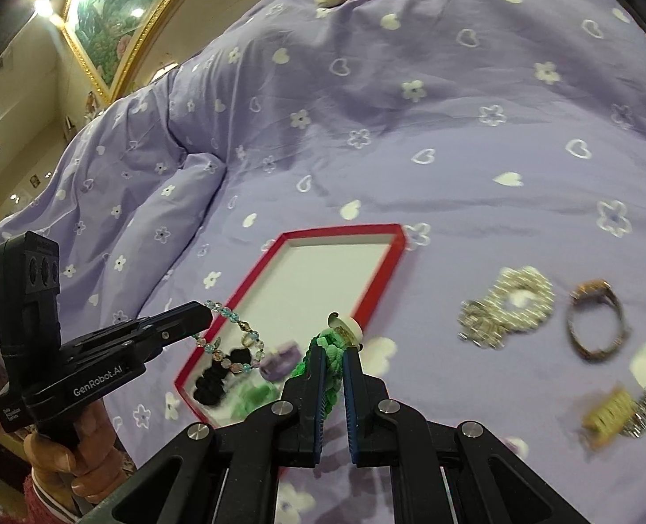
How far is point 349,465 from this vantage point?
15.7 centimetres

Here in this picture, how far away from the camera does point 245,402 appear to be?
235 millimetres

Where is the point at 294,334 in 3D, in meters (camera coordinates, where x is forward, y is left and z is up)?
(0.296, 0.032, -0.080)

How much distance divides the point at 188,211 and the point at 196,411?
0.580 metres

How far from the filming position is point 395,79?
391mm

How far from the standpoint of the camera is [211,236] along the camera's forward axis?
0.634m

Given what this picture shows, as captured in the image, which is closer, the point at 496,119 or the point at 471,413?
the point at 471,413

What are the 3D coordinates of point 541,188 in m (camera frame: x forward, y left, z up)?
(0.232, -0.248, 0.091)

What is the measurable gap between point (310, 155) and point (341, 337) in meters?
0.464

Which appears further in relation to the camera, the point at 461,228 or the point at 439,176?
the point at 439,176

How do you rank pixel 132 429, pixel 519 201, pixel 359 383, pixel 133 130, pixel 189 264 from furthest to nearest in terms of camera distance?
pixel 133 130 → pixel 189 264 → pixel 132 429 → pixel 519 201 → pixel 359 383

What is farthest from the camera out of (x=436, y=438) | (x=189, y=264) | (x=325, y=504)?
(x=189, y=264)

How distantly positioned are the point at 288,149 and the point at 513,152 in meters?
0.437

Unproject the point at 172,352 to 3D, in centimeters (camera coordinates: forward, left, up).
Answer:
(38.4, 25.0, -14.4)

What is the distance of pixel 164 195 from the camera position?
2.180 feet

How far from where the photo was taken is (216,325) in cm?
35.4

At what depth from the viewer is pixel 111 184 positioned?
2.174 ft

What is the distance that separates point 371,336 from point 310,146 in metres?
0.418

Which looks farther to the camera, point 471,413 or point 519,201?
point 519,201

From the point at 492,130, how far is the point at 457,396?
375 millimetres

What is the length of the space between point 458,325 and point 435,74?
41.5 cm

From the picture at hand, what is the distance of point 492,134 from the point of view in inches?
12.55

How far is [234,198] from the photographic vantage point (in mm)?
675
